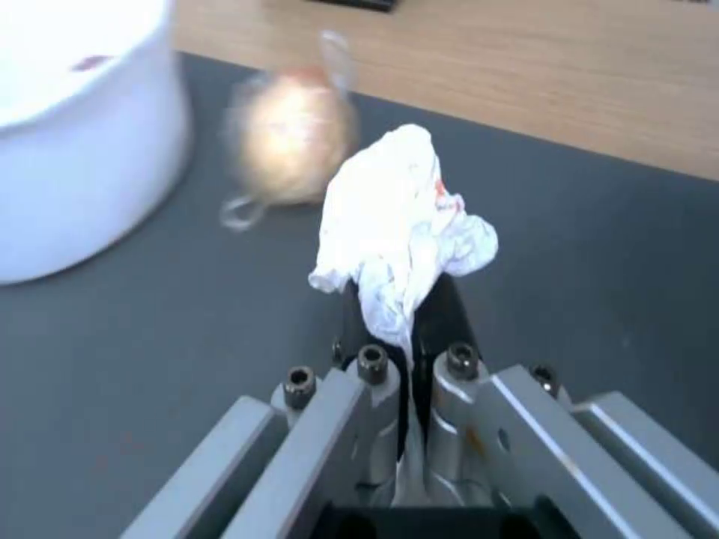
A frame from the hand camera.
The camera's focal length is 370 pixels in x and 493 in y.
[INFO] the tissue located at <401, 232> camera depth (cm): 11.2
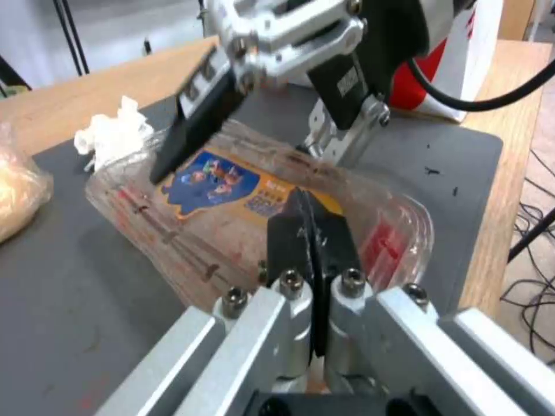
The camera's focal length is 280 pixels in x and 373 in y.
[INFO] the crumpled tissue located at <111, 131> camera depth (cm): 26.0
